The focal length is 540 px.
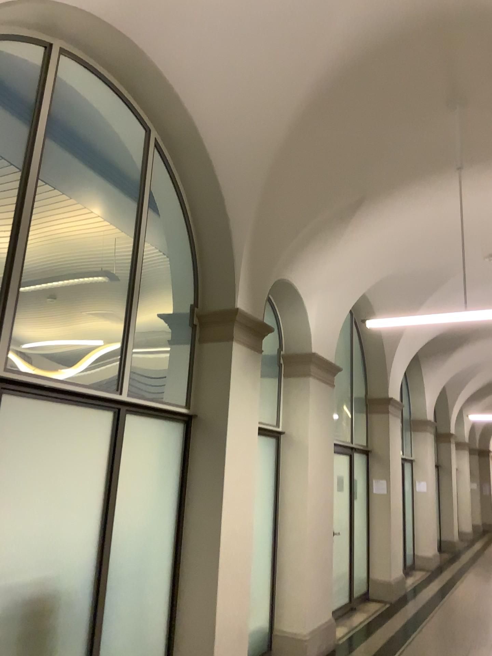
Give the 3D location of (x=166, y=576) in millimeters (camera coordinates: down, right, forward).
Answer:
(1870, -574, 3986)

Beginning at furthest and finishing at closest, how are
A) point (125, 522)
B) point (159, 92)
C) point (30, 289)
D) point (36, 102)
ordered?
point (159, 92) > point (125, 522) > point (36, 102) > point (30, 289)

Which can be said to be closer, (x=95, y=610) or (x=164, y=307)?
(x=95, y=610)

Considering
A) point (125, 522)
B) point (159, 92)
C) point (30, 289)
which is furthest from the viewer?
point (159, 92)

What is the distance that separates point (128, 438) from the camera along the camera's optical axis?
3.72 metres

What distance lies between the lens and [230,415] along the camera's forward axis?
434cm

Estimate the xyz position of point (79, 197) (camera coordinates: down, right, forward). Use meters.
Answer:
(-0.79, -1.05, 3.47)

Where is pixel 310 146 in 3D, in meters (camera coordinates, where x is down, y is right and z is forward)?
(-1.42, 0.53, 4.41)

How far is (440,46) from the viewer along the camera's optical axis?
3783 millimetres

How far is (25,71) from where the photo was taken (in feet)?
12.7

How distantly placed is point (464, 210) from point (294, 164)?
4.58 feet

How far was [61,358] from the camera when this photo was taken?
3225 mm

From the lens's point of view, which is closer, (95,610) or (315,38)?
(95,610)

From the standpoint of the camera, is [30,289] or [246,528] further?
[246,528]

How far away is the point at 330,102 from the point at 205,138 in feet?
3.24

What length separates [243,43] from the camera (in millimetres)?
3646

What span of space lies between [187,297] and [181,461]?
140 centimetres

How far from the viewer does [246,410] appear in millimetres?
4535

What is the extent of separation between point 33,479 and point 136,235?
182cm

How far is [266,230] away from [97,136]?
1619mm

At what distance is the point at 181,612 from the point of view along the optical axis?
3939 mm

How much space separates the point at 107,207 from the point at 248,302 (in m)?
1.49

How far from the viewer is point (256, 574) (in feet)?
15.2
